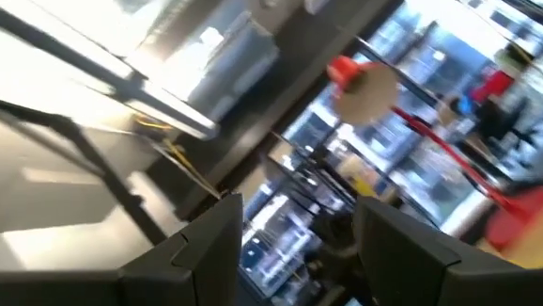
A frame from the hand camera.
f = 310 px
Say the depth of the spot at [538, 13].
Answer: Approximately 3.00 m.
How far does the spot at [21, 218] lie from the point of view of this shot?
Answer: Approximately 2.13 m.
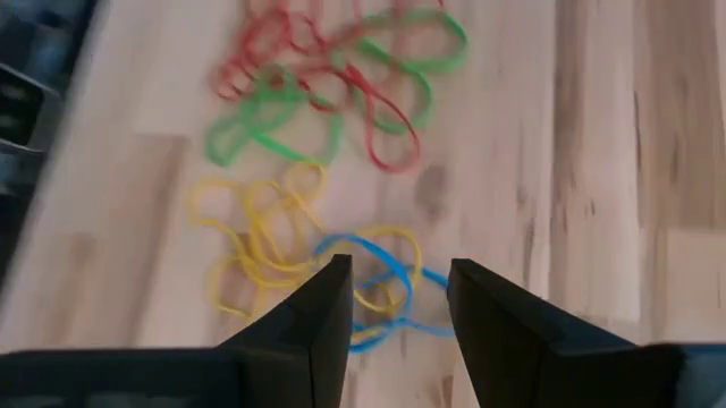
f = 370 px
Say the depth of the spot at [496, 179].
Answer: Approximately 0.20 m.
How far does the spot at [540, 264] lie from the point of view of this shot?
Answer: Approximately 0.19 m.
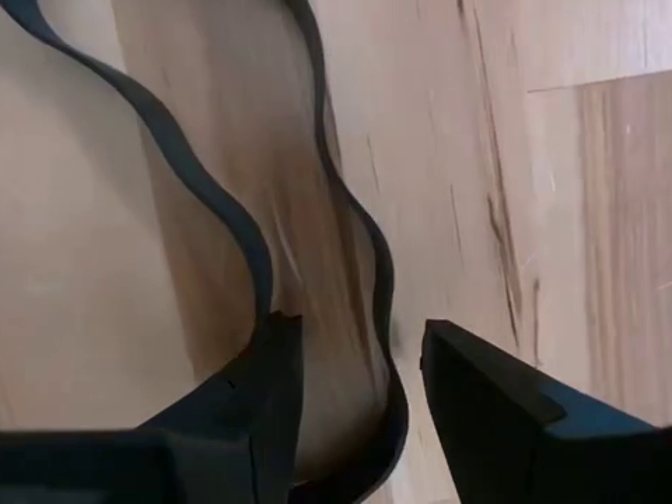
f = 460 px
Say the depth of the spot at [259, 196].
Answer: Approximately 0.11 m.
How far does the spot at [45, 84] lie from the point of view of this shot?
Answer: Approximately 0.10 m.
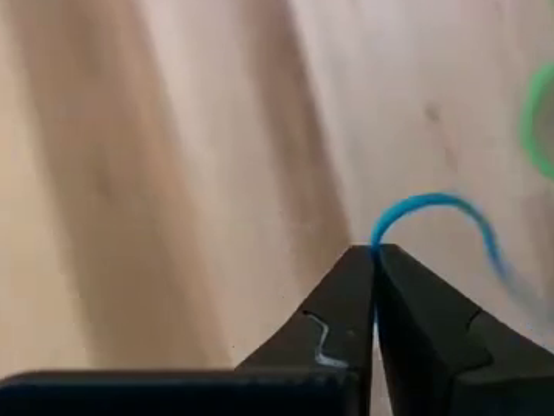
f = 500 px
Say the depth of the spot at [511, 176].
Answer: Approximately 0.13 m.
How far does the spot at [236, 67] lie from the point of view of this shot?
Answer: Approximately 0.15 m.
